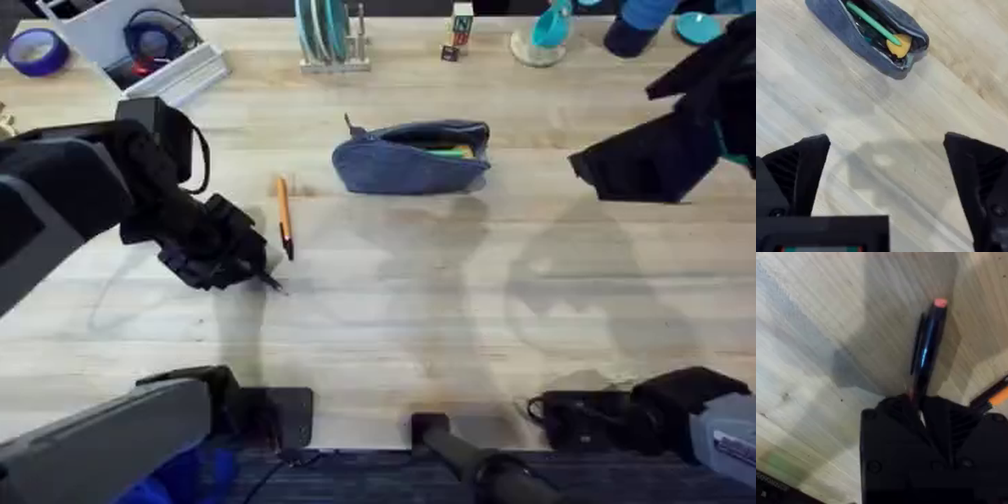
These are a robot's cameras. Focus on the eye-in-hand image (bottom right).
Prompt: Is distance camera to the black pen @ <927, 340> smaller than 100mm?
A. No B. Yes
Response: A

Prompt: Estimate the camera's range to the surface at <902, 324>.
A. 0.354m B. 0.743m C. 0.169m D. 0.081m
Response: C

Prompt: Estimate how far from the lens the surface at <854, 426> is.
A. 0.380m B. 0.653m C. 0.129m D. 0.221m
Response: D

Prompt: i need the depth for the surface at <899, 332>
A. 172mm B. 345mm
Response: A

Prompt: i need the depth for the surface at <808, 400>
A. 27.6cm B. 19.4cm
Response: B

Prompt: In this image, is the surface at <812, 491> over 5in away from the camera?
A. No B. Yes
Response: B

